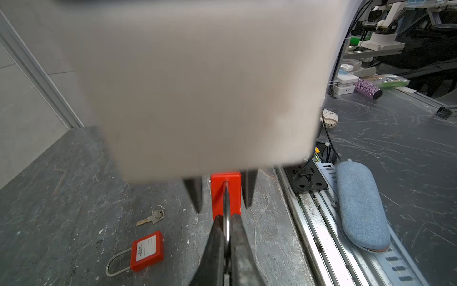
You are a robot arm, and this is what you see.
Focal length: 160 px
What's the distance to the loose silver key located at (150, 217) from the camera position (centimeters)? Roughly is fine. About 32 centimeters from the camera.
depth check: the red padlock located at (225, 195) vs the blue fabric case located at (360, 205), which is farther The blue fabric case, by depth.
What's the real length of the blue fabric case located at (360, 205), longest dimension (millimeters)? Looks like 159 millimeters.
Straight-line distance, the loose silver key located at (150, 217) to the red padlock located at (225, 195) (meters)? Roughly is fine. Around 0.30 meters.
